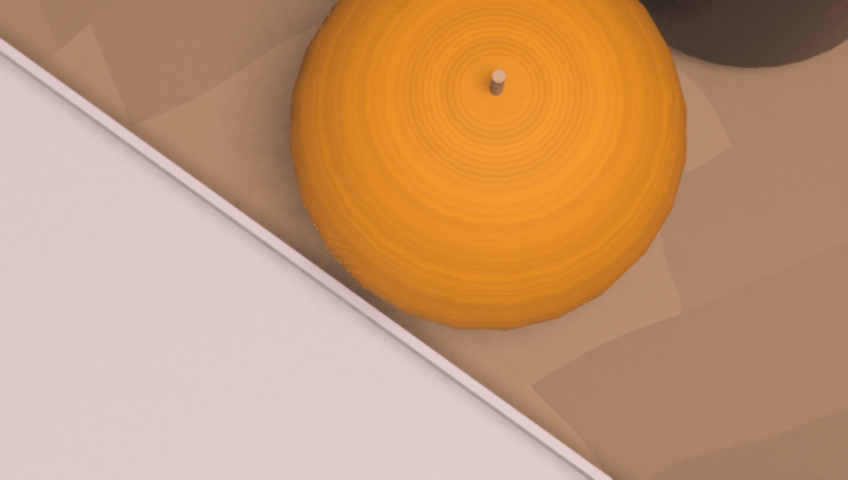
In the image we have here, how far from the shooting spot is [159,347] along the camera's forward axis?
369 millimetres

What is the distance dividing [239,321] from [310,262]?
25mm

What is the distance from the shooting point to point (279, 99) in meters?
0.38

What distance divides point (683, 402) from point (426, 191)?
0.332ft

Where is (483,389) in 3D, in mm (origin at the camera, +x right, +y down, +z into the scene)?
(13, 33, 354)

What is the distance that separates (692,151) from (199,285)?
0.12 metres

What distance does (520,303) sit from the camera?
1.044 ft

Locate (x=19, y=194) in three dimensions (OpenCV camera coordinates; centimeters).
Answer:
(-9.5, -1.1, 37.4)

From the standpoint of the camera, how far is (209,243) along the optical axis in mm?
372

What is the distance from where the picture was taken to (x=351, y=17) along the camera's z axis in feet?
1.04

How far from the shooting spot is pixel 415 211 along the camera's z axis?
305 mm

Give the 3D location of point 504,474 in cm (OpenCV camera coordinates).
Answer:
(1.8, 5.4, 36.5)

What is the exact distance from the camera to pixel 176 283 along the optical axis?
0.37m

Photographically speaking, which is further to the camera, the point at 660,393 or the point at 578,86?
the point at 660,393

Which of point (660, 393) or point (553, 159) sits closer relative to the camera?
point (553, 159)

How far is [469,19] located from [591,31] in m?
0.02

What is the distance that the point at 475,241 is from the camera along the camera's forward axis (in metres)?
0.31

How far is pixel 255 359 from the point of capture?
0.37m

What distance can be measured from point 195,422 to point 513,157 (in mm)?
111

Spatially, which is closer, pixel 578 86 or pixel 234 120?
pixel 578 86

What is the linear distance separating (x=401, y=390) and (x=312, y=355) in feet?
0.07
